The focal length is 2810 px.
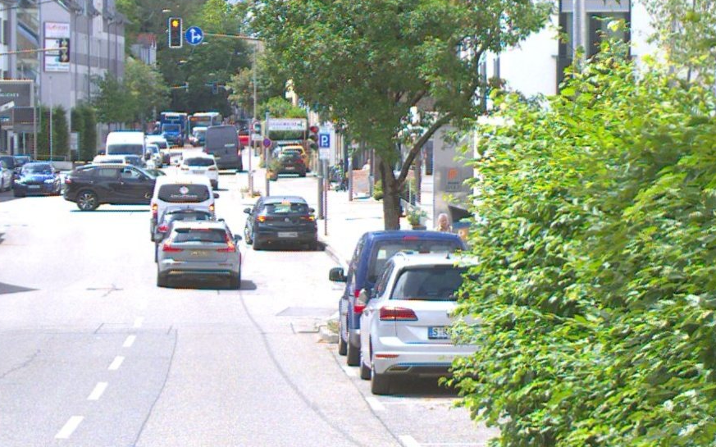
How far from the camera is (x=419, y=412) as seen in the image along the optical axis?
93.3 ft

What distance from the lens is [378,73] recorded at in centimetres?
4342

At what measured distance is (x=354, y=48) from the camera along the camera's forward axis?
1674 inches

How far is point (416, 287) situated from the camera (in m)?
31.5

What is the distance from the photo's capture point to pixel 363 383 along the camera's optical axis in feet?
109

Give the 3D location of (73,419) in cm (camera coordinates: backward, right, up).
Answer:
(-2632, -267, -183)

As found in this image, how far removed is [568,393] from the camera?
15238mm

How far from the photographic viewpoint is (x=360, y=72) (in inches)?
1683

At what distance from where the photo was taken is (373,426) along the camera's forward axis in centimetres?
2634

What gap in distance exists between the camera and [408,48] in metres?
42.6
